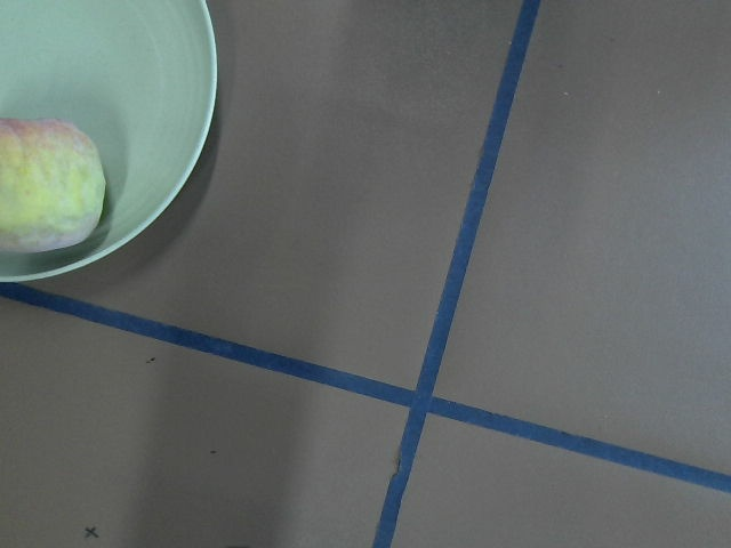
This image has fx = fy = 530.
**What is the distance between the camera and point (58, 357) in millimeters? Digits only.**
310

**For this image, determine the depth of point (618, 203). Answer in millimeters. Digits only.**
316

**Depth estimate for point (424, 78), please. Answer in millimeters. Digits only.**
315

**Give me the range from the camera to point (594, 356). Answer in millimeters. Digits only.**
315

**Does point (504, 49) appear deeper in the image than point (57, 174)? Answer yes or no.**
Yes.

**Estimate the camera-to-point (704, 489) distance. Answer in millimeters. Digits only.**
315

